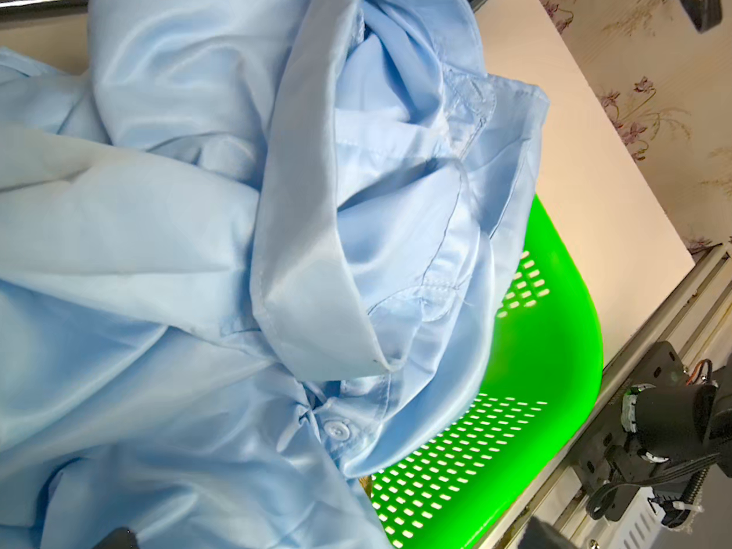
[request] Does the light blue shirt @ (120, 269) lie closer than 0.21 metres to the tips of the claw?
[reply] Yes.
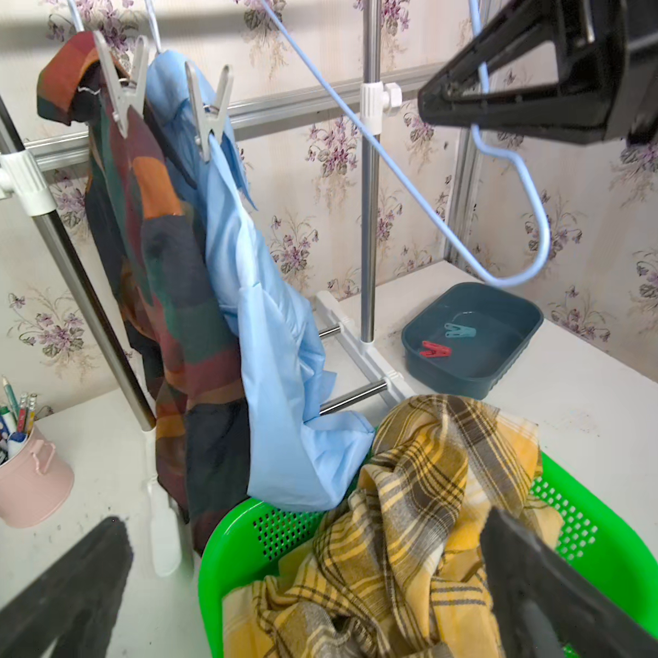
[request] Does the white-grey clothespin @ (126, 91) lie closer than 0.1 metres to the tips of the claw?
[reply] No.
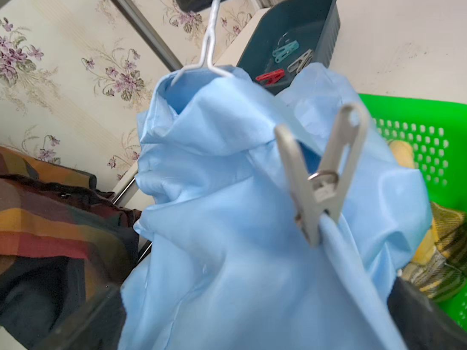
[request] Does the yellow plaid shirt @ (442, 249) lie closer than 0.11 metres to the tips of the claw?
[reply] No.
